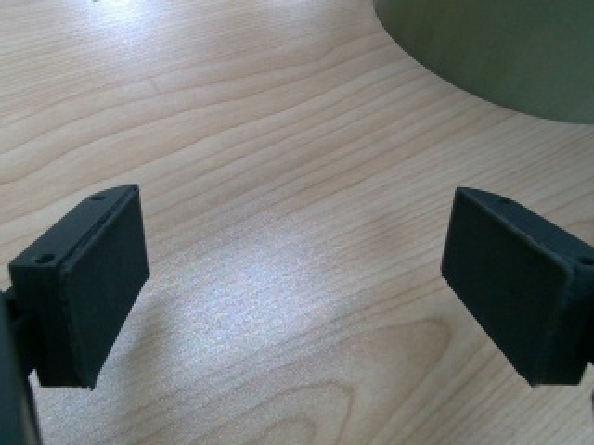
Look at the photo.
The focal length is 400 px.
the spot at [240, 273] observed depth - 12cm.
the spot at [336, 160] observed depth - 15cm.
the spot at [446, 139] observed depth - 17cm.
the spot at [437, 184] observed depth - 15cm.
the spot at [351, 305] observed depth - 12cm.
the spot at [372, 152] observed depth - 16cm.
